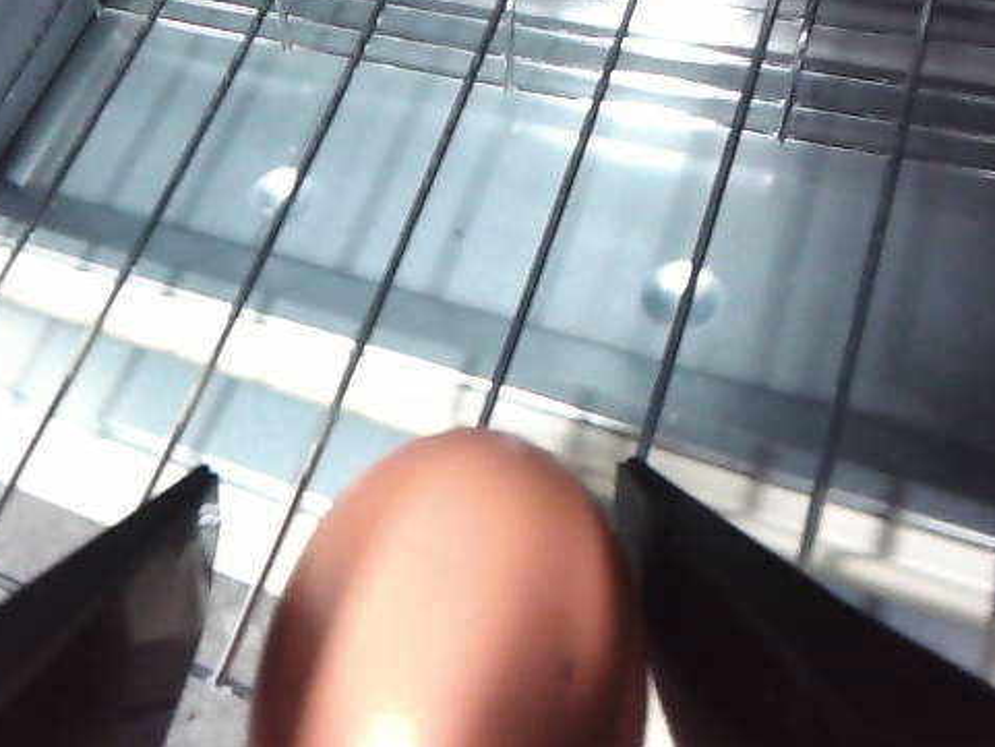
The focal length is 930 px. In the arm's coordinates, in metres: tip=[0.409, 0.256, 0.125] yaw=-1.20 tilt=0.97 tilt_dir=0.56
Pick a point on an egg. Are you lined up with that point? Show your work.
Egg: pixel (456, 628)
Going straight down, the gripper lands at: (423, 491)
Offset right in the image ≈ 0.010 m
Offset up in the image ≈ -0.022 m
Image right, in the arm's axes = (cos(yaw), sin(yaw)) = (cos(-1.20), sin(-1.20)) = (0.362, -0.932)
Image up, in the arm's axes = (-sin(yaw), cos(yaw)) = (0.932, 0.362)
Move = offset right × image right + offset up × image up = 0.010 × (0.362, -0.932) + (-0.022) × (0.932, 0.362) = (-0.017, -0.017) m
Goal = tip + move = (0.409, 0.256) + (-0.017, -0.017) = (0.392, 0.239) m
Length of the move = √((-0.017)² + (-0.017)²) = 0.024 m
Lined up (within 0.02 m)? 0.024 ≥ 0.02, so no
